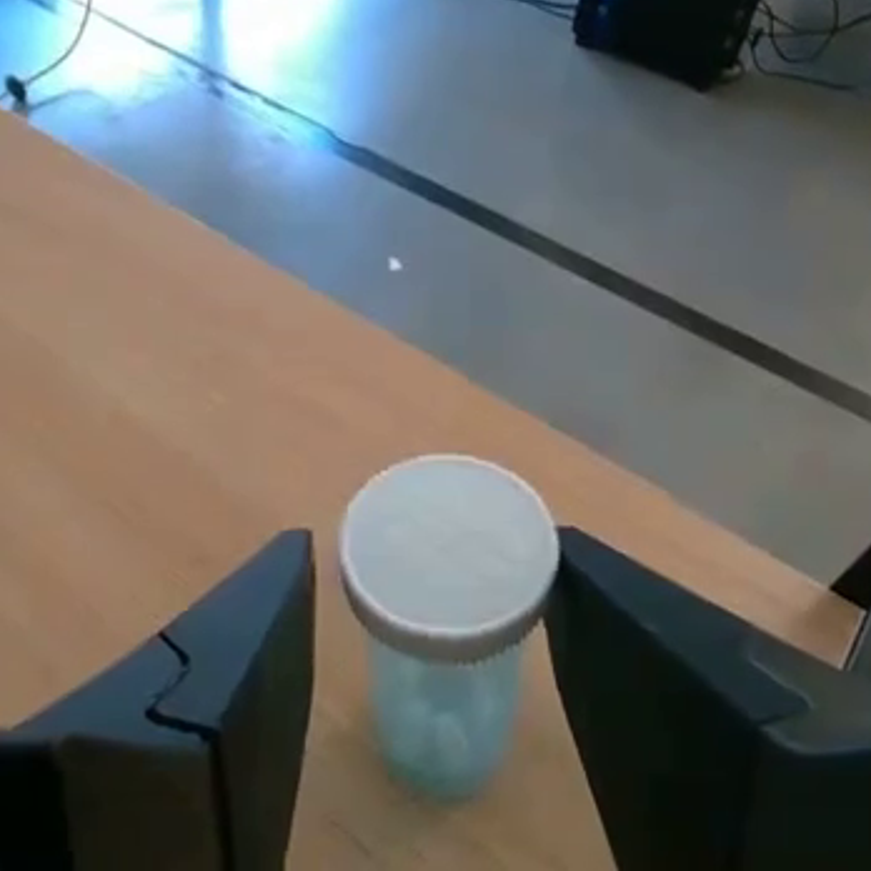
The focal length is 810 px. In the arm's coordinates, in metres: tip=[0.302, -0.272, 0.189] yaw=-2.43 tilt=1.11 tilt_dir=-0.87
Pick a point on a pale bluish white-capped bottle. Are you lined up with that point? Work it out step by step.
Pale bluish white-capped bottle: pixel (451, 536)
Where the gripper would land if lowered vertically: (443, 560)
Offset right in the picture ~ 0.000 m
Offset up in the picture ~ -0.005 m (as if seen from straight overhead; perspective puts the point's pixel above the landing spot)
Picture right, in the arm's axes = (cos(yaw), sin(yaw)) = (cos(-2.43), sin(-2.43)) = (-0.757, -0.653)
Picture up, in the arm's axes = (-sin(yaw), cos(yaw)) = (0.653, -0.757)
Move = offset right * picture right + offset up * picture up = 0.000 * (-0.757, -0.653) + (-0.005) * (0.653, -0.757) = (-0.003, 0.004) m
New position = tip + move = (0.302, -0.272) + (-0.003, 0.004) = (0.299, -0.268) m
Distance to move = sqrt((-0.003)**2 + 0.004**2) = 0.005 m
Lined up (within 0.02 m)? 0.005 < 0.02, so yes
